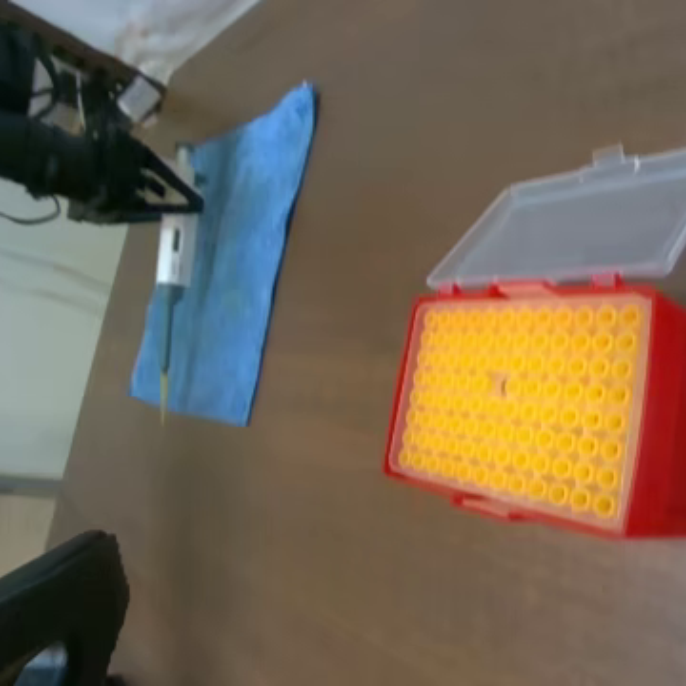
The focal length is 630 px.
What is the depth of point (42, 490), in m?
1.38
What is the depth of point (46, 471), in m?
1.45
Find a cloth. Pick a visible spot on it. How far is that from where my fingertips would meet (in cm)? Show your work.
Where the fingertips would meet: pixel (417, 538), depth: about 9.9 cm
Cloth: pixel (248, 162), depth: about 62.3 cm
Forward = object depth - fingertip depth = 62.3 - 9.9 = 52.4 cm
Right of the fingertips: about -16.7 cm
Down from the fingertips: about -21.4 cm
Distance = sqrt(forward^2 + right^2 + down^2) = sqrt(52.4^2 + (-16.7)^2 + (-21.4)^2) = 59.0 cm
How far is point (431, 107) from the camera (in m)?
0.42
